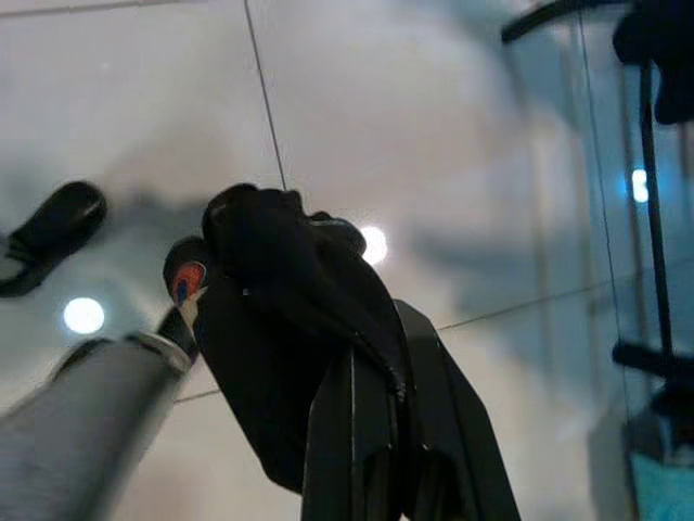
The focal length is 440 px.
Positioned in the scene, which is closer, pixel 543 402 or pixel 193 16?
pixel 193 16

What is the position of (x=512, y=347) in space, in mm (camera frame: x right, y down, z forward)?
(302, 168, 788)

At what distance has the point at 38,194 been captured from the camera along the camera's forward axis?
1.832ft

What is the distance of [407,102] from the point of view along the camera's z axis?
70.1 cm

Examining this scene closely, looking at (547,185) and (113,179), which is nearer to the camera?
(113,179)

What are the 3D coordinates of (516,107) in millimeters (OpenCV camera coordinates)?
(305, -261, 775)

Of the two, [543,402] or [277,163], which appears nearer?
[277,163]

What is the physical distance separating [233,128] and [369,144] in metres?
0.204

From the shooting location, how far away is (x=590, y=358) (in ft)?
2.666

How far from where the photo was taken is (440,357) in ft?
0.267

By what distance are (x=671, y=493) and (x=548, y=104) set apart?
0.767 meters

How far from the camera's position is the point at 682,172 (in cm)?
82.4

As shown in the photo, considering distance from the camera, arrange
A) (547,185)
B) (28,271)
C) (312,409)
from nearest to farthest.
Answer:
(312,409) < (28,271) < (547,185)

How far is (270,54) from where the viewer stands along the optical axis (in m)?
0.635

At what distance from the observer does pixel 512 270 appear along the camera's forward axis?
0.786 m

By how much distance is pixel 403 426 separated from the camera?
70 mm

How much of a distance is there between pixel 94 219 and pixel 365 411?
1.945ft

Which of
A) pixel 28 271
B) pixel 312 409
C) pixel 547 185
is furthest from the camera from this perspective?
pixel 547 185

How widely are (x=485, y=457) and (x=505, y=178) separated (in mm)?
778

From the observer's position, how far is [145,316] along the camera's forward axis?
0.597 meters

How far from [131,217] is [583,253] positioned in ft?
2.510

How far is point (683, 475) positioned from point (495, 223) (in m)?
0.593

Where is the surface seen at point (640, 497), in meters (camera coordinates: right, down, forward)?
(0.580, 0.476, 0.854)
